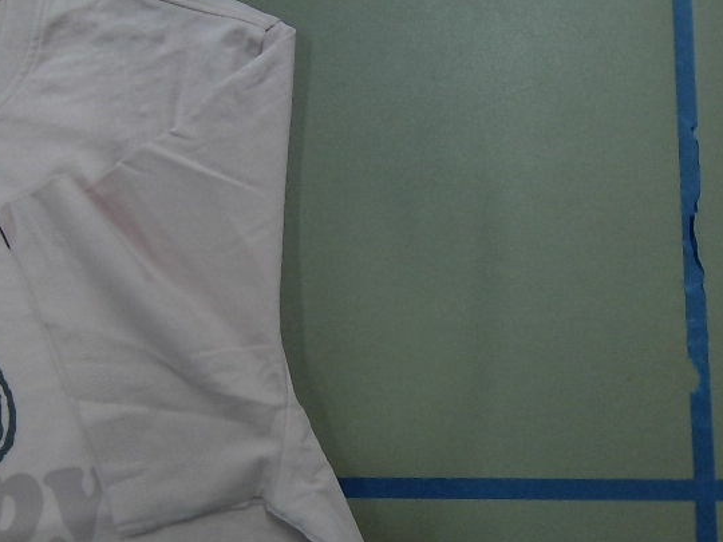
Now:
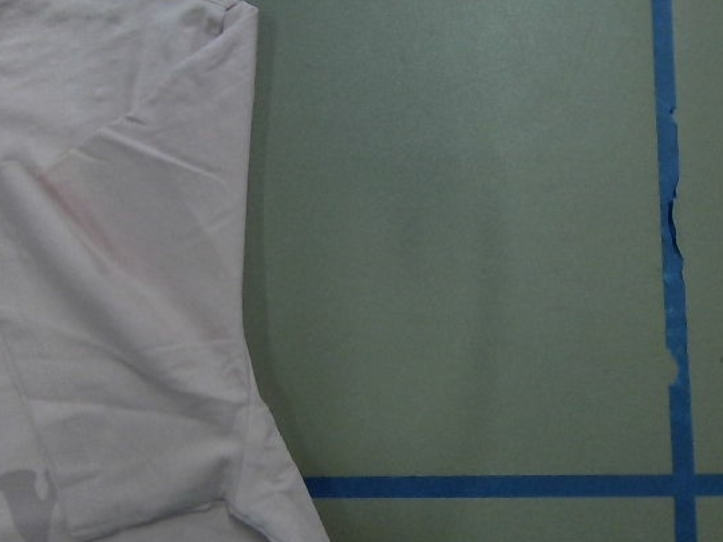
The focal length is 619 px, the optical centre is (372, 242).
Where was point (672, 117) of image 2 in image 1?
[694, 134]
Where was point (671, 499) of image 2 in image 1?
[692, 503]
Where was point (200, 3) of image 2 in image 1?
[240, 24]
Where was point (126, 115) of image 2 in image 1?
[170, 131]
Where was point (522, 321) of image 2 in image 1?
[548, 330]
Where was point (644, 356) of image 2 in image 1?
[666, 365]
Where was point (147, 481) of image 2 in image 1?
[189, 479]
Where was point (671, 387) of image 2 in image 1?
[692, 395]
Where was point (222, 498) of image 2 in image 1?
[260, 497]
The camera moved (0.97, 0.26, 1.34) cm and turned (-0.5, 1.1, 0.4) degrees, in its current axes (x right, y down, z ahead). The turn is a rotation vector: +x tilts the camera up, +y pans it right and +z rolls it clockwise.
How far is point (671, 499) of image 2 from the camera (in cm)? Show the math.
Match in image 1: (692, 503)
Lens distortion: small
Corrected for the turn = (692, 503) rotated by (0.5, -1.1, -0.4) degrees = (678, 492)
Disparity in x = 678 - 671 = 7 px, too small to triangulate
Depth by eye ≈ 28.2 cm
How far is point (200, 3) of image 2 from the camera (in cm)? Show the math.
Match in image 1: (240, 24)
Lens distortion: small
Corrected for the turn = (240, 24) rotated by (0.5, -1.1, -0.4) degrees = (226, 18)
Disparity in x = 226 - 200 = 26 px
Pixels from centre = 226 - 372 = -146 px
Depth = (focal length * move right - pixels from centre * move ahead) / disparity = (619 * 0.97 - (-146) * 1.34) / 26 = (600.43 - (-195.64)) / 26 = 796.07 / 26 = 30.6 cm
